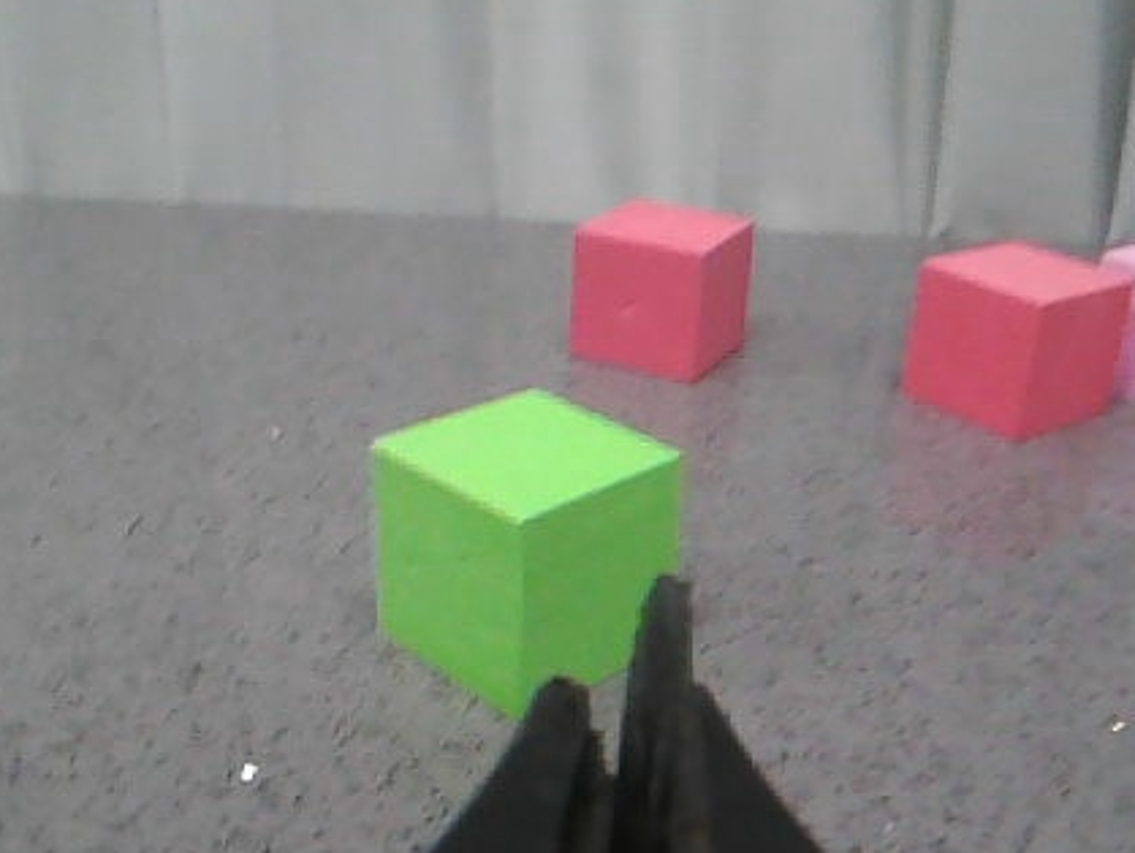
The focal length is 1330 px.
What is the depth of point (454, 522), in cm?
33.6
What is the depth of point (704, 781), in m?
0.10
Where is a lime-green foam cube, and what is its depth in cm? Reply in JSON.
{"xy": [530, 514], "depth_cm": 32.1}
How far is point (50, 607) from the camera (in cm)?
38.4
